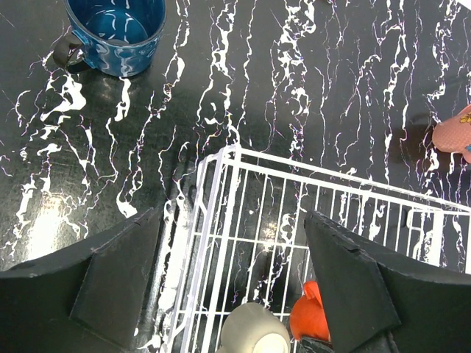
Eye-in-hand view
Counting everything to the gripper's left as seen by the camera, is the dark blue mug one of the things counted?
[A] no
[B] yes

B

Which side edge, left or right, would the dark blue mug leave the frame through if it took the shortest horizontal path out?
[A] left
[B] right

A

